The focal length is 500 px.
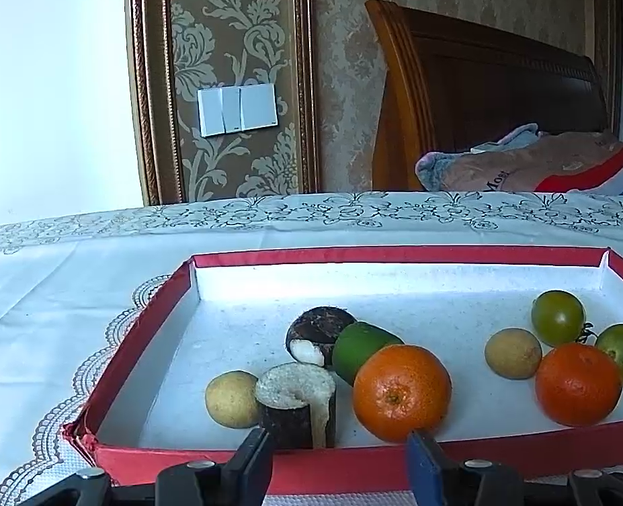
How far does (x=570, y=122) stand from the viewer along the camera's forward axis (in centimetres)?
194.2

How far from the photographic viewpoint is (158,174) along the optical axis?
2.816 ft

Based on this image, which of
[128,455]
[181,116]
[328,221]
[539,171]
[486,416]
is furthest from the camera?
[539,171]

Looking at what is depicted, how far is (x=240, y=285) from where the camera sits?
35.3cm

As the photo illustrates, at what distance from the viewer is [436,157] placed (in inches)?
46.75

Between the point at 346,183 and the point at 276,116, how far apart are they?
317 mm

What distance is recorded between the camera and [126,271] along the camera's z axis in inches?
16.84

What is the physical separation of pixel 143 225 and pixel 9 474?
0.40 m

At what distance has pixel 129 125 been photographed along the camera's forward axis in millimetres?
813

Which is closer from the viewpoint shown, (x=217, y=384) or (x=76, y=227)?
(x=217, y=384)

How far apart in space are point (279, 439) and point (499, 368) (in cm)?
12.7

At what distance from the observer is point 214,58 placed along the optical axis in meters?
0.89

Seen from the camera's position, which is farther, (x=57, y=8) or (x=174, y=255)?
(x=57, y=8)

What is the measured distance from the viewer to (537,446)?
170 mm

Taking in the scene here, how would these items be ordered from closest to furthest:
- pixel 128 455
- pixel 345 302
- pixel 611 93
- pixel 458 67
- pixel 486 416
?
pixel 128 455 → pixel 486 416 → pixel 345 302 → pixel 458 67 → pixel 611 93

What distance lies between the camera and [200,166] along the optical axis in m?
0.92

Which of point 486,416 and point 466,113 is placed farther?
point 466,113

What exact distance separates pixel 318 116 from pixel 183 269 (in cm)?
89.2

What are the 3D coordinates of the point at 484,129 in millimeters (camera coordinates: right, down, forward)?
(506, -380, 1415)

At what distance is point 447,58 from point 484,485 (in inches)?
54.80

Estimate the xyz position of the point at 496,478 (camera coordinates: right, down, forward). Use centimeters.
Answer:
(3.7, 4.4, 8.7)

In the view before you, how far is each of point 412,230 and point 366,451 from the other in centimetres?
33.3

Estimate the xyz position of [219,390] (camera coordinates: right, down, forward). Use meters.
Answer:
(-0.043, 0.062, 0.223)
